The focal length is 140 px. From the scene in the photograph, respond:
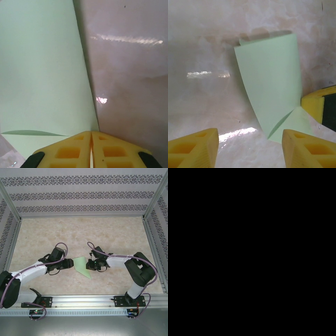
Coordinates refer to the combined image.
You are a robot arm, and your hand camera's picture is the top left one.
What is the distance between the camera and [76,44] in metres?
0.078

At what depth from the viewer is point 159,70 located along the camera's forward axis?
5.6cm

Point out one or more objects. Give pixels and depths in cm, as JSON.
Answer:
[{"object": "paper", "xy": [35, 70], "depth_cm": 10.7}]

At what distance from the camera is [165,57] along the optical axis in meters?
0.053

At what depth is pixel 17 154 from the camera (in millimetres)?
186

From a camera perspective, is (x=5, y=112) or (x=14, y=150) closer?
(x=5, y=112)

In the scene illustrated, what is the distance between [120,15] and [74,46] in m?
0.030

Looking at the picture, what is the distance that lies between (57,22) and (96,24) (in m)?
0.027

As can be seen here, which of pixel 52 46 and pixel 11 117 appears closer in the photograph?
pixel 52 46

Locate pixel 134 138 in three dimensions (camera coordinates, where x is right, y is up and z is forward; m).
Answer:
(0.027, -0.030, 0.072)

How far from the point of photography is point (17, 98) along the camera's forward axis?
0.138 m

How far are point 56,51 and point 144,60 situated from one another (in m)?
0.054

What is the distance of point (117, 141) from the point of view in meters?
0.072

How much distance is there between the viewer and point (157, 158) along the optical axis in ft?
0.219

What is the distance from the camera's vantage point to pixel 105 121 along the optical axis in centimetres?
8.1

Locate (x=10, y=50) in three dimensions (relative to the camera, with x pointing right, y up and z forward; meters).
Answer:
(-0.063, 0.029, 0.121)

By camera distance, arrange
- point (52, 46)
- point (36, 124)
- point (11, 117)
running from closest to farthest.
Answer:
1. point (52, 46)
2. point (36, 124)
3. point (11, 117)

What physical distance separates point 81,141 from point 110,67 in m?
0.042
